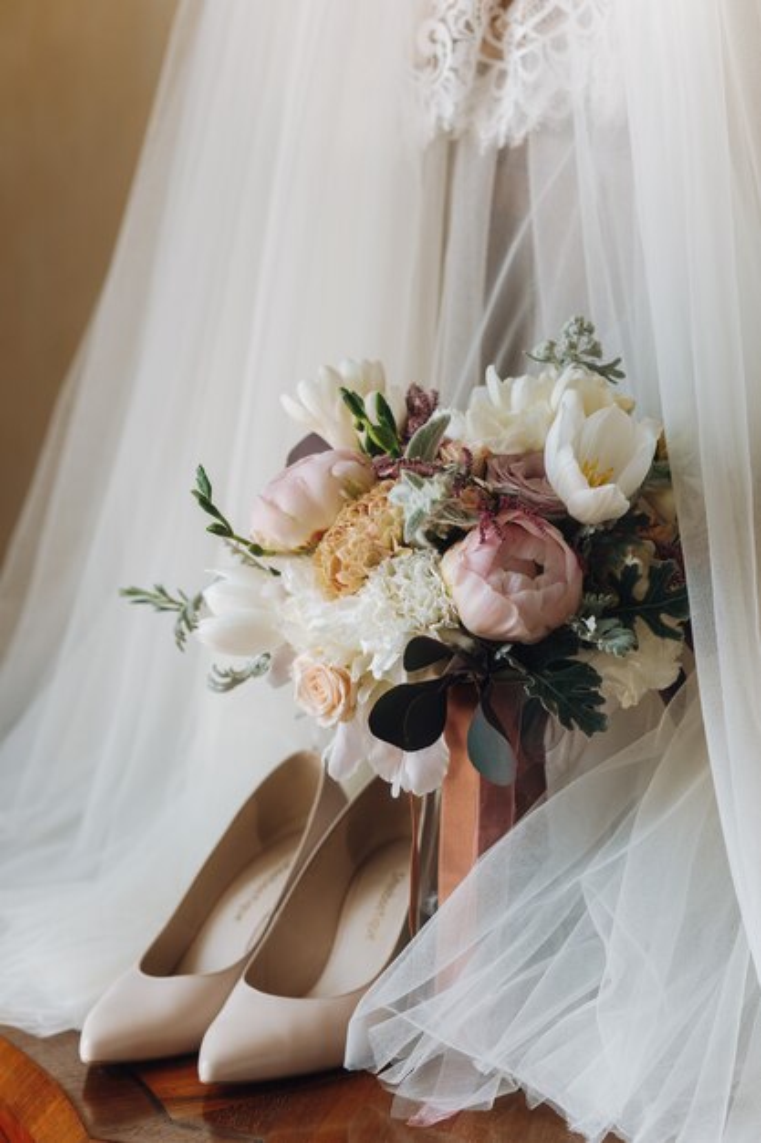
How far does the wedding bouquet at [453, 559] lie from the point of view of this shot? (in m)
The camera is 0.978 m from the wedding bouquet at [453, 559].
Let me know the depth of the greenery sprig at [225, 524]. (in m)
Approximately 1.060 m.
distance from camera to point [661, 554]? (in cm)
Approximately 102.2 cm.
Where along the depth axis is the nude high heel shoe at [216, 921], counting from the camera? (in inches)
I'd say 47.1 in.
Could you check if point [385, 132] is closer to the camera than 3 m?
Yep.
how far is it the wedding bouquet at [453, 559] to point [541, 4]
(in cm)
Approximately 42.6 cm.
